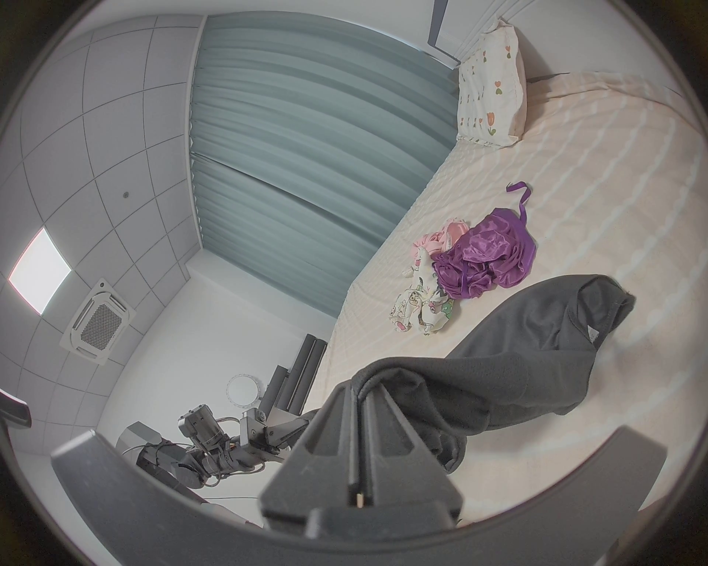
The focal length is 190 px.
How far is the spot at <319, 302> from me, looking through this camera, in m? 3.062 meters
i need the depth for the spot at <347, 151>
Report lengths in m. 1.370 meters
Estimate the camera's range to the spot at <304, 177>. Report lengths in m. 1.619 meters
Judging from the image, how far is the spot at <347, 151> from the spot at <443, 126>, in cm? 77.1 centimeters
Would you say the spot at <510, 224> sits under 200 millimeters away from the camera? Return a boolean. false
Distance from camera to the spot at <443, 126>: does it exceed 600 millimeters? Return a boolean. true
